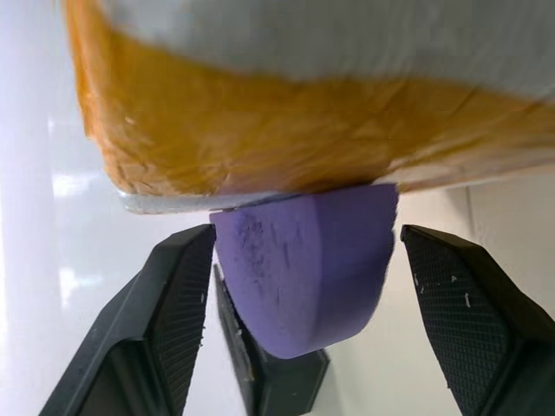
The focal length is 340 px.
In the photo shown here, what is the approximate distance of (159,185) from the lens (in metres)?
0.07

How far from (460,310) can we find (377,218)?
27mm

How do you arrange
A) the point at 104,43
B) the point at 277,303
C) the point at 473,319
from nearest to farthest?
the point at 104,43 < the point at 473,319 < the point at 277,303

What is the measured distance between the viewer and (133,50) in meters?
0.05

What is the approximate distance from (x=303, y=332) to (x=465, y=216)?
15.6 cm

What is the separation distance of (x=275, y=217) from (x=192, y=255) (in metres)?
0.02

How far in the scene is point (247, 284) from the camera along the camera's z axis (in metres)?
0.12

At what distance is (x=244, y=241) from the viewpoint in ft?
0.39

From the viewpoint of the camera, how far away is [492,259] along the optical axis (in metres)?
0.07

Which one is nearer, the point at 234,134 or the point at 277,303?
the point at 234,134

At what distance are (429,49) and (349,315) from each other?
66 millimetres

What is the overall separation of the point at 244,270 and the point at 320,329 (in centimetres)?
4.0

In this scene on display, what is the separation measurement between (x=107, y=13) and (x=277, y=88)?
2.5cm

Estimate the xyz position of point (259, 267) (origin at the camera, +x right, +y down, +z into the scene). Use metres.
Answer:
(-0.006, 0.019, 0.112)

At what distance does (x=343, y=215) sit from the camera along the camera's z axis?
3.18 inches

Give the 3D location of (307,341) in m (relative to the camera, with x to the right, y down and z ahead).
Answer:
(0.008, 0.037, 0.096)

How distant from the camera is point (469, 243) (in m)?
0.08

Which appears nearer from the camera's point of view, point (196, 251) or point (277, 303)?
point (196, 251)

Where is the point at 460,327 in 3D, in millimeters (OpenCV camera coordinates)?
(39, 25, 73)

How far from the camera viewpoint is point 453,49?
0.175 feet

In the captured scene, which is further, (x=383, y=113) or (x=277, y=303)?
(x=277, y=303)

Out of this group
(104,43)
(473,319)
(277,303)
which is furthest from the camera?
(277,303)

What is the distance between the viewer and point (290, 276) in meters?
0.09
